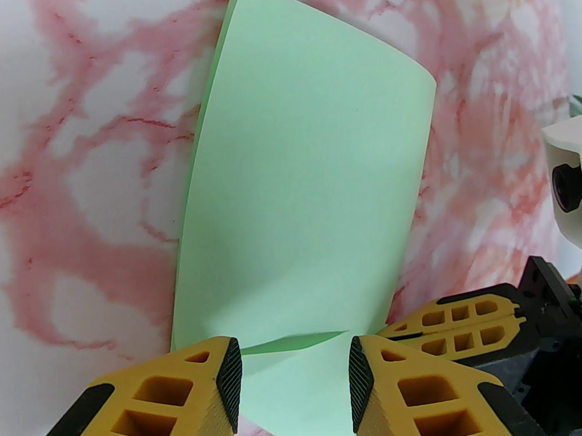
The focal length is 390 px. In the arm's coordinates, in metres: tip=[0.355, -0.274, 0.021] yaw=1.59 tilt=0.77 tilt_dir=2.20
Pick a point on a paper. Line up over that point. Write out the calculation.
Paper: at (314, 118)
Spot straight below the gripper: (237, 318)
Gap right in the picture: about 0.027 m
Gap up in the picture: about 0.056 m
Picture right, in the arm's axes = (cos(yaw), sin(yaw)) = (cos(1.59), sin(1.59)) = (-0.019, 1.000)
Picture up, in the arm's axes = (-sin(yaw), cos(yaw)) = (-1.000, -0.019)
Move = gap right * picture right + gap up * picture up = 0.027 * (-0.019, 1.000) + 0.056 * (-1.000, -0.019) = (-0.057, 0.026) m
Target = tip + move = (0.355, -0.274) + (-0.057, 0.026) = (0.298, -0.248) m
Distance to move = sqrt((-0.057)^2 + 0.026^2) = 0.063 m
Already lined up (within 0.02 m)? 0.063 >= 0.02, so no
